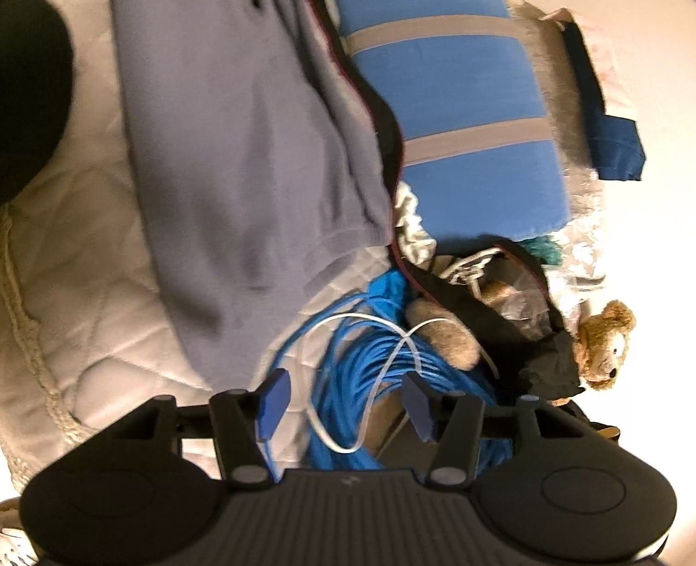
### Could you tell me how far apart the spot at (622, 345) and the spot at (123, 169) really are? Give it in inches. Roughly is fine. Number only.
40

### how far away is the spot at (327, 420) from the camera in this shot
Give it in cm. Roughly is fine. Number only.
29

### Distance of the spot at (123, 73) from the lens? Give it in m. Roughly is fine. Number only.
0.14

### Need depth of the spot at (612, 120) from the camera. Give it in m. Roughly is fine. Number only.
0.46

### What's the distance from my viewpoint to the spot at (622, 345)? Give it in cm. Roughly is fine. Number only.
66

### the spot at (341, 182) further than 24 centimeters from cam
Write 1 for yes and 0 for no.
1

